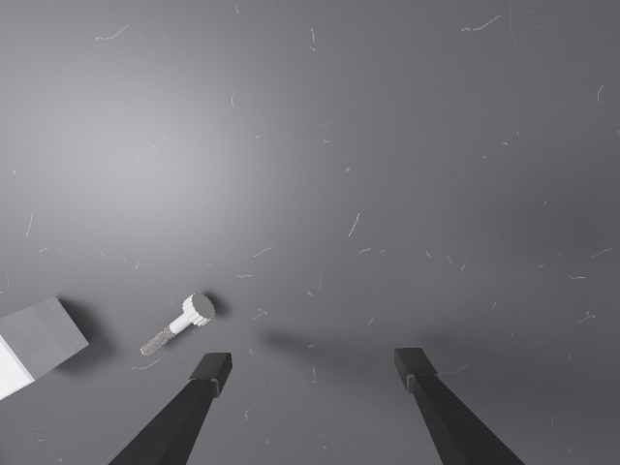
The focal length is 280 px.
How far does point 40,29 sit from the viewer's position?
121mm

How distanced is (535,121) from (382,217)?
2.98 inches

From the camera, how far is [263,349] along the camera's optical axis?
0.140 metres

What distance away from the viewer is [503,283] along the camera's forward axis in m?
0.131

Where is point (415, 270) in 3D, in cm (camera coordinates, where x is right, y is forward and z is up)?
(4.9, 13.1, -1.8)

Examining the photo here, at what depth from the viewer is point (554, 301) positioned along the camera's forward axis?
13.1 centimetres

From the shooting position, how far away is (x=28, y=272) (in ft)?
0.452

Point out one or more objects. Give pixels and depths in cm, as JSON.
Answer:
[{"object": "bolt", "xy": [194, 312], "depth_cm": 12.2}, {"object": "block", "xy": [35, 343], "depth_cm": 12.1}]

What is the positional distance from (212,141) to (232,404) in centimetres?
13.2

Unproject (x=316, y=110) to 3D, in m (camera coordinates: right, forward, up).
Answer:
(0.003, 0.122, 0.053)

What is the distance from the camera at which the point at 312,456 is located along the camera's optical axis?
0.148m

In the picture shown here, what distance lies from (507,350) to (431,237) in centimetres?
6.8

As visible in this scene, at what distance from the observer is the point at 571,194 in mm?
123

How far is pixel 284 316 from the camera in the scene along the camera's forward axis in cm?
13.7

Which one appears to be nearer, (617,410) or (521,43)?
(521,43)

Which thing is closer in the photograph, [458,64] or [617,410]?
[458,64]

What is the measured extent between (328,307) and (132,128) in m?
0.122
